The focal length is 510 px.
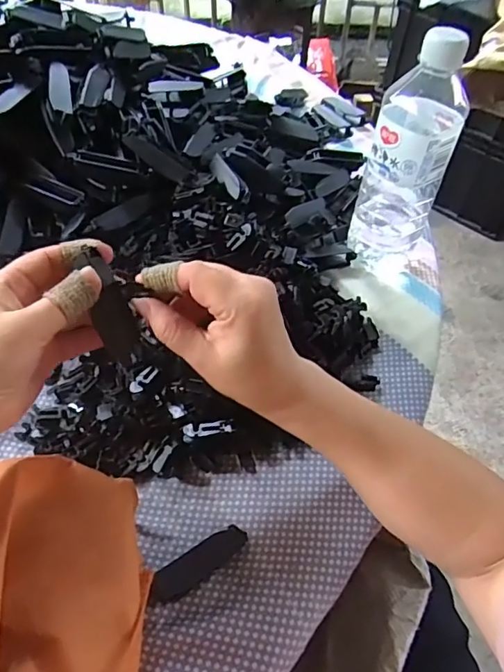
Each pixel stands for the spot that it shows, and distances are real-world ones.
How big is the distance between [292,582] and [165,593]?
8.3 centimetres

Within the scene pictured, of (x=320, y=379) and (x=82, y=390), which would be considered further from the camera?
(x=82, y=390)

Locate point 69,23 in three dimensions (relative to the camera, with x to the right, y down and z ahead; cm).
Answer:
(-17.5, -30.1, 48.8)

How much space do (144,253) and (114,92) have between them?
18.7 cm

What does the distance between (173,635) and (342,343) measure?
0.818 ft

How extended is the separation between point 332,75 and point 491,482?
8.205 ft

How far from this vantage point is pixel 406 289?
19.83 inches

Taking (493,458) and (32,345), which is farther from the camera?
(493,458)

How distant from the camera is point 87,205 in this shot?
0.456 m

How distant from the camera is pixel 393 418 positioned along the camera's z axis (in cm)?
34.5

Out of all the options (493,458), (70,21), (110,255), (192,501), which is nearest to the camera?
(110,255)

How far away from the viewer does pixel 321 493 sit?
371mm

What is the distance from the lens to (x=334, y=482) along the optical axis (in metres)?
0.375

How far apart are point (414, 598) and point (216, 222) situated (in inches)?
17.62

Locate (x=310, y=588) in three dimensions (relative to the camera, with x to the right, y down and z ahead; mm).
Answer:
(38, 165, 331)

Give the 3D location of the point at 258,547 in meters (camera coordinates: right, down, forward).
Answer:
(0.005, 0.145, 0.347)

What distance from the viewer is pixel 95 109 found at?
465mm

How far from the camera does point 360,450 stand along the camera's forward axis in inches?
12.95

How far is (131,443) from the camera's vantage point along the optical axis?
0.387 meters

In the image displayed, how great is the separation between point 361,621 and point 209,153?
0.551 meters

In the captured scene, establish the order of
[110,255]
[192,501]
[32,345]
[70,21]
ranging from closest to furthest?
[32,345] < [110,255] < [192,501] < [70,21]

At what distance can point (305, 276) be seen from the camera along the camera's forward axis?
1.455 ft
